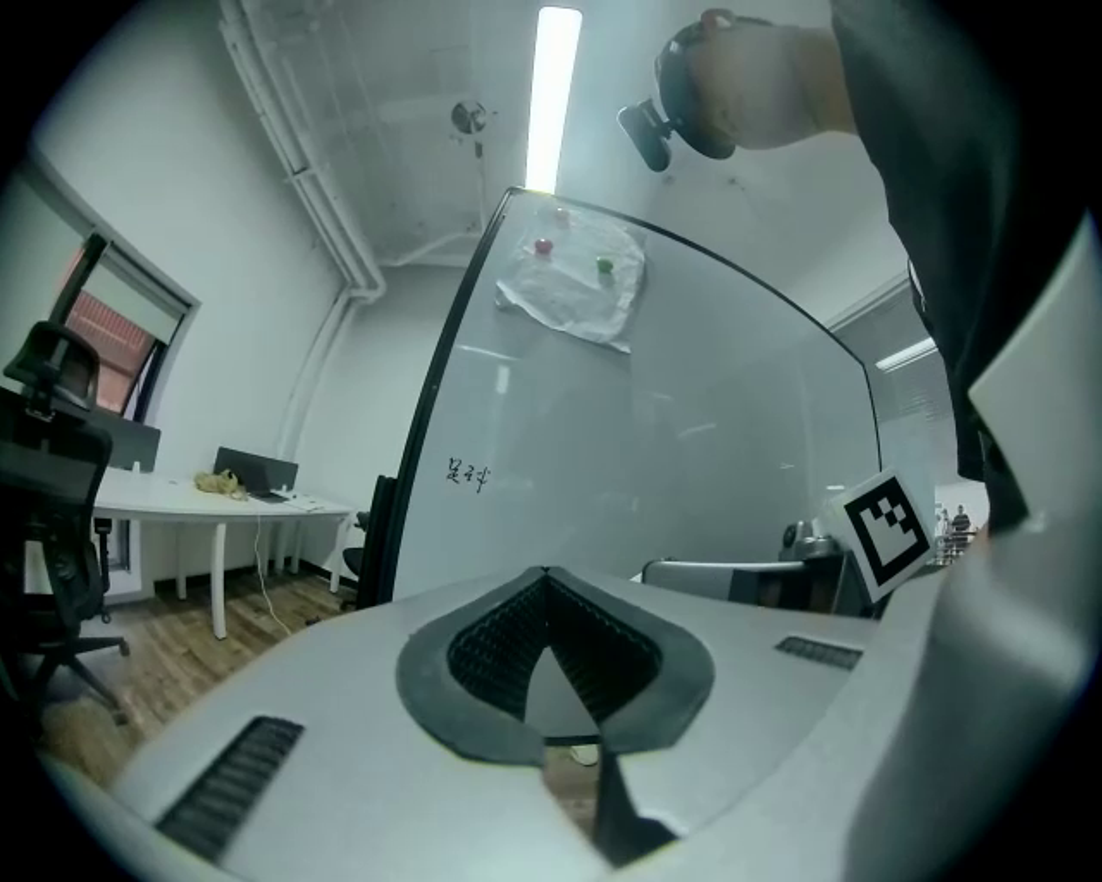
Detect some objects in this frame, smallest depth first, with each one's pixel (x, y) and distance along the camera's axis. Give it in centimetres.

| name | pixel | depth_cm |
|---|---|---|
| large whiteboard | [730, 416] | 36.2 |
| white cloth | [579, 273] | 36.3 |

